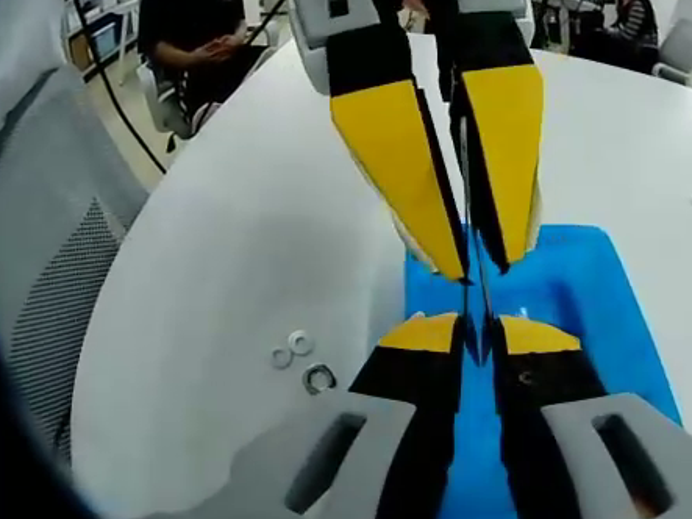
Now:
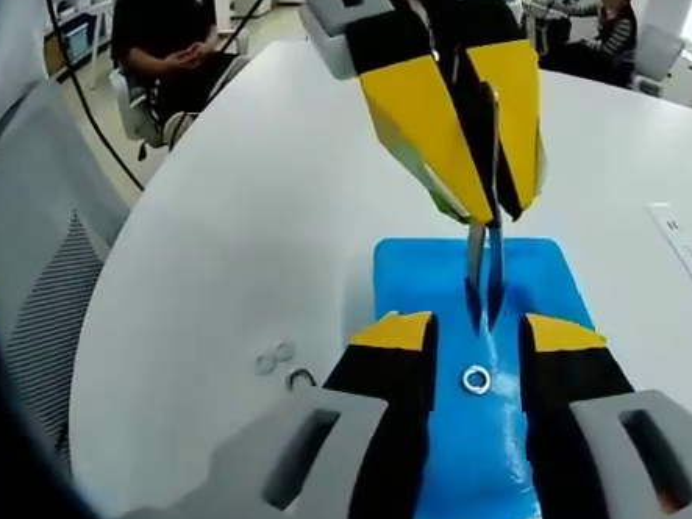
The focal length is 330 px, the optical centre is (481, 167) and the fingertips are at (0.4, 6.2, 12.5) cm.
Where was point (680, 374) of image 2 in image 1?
out of view
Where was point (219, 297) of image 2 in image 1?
[237, 288]
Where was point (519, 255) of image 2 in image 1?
[565, 243]
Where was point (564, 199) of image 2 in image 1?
[608, 187]
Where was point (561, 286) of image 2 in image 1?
[610, 276]
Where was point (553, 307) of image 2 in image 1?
[601, 299]
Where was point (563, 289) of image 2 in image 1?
[612, 280]
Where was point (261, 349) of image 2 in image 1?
[278, 342]
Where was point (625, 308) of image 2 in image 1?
[675, 303]
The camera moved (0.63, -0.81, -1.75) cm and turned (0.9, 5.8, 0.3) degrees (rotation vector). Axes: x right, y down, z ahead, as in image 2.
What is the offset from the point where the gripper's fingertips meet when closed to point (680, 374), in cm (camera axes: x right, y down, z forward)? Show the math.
Match in image 1: out of view, so can't triangulate
Estimated depth ≈ 19.3 cm
Right of the camera ≈ 16.2 cm
Down from the camera ≈ 16.8 cm
From the fingertips = (right, down, depth) − fingertips = (16.2, 16.8, 19.3) − (0.4, 6.2, 12.5) = (15.8, 10.6, 6.8) cm
Between the fingers? no
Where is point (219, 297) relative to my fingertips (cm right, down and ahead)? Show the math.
Match in image 1: (237, 288)
Lens distortion: too large to triangulate
Estimated depth ≈ 16.2 cm
Right of the camera ≈ -18.2 cm
Down from the camera ≈ 9.0 cm
From the fingertips = (right, down, depth) − fingertips = (-18.2, 9.0, 16.2) − (0.4, 6.2, 12.5) = (-18.6, 2.8, 3.7) cm
Between the fingers? no
